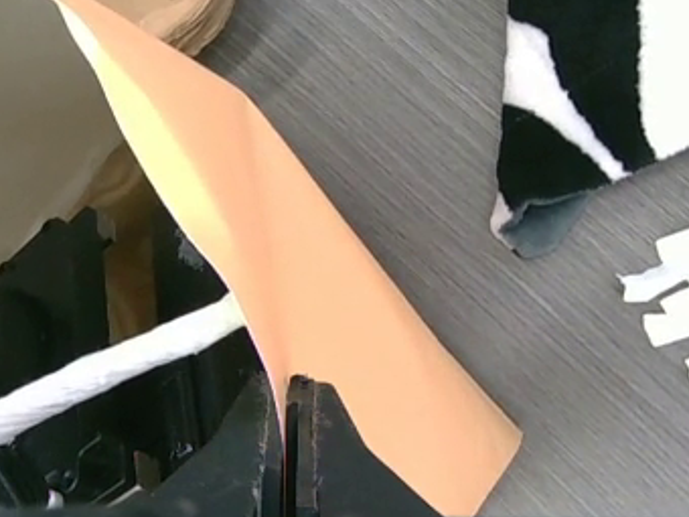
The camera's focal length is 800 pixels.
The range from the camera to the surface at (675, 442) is thirty-five centimetres.
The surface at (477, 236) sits thirty-eight centimetres from the camera.
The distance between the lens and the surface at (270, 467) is ten centimetres.
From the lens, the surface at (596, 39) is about thirty-four centimetres away.
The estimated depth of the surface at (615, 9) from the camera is thirty-three centimetres.
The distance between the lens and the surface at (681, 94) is thirty-two centimetres.
